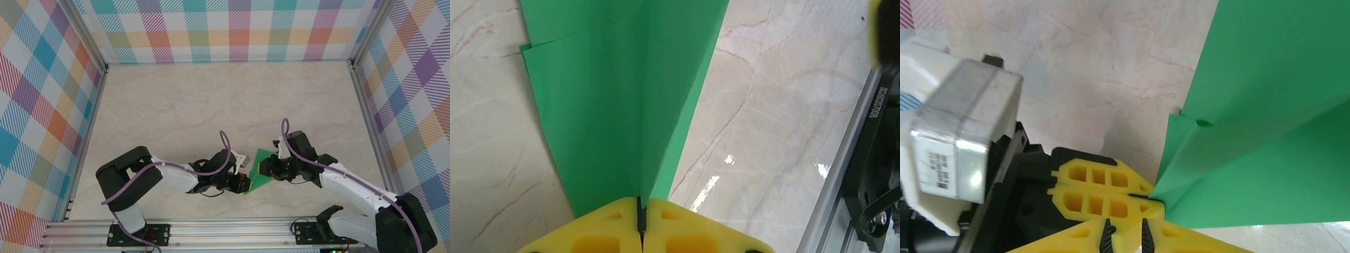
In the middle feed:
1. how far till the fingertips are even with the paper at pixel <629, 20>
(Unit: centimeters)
~4.0 centimeters
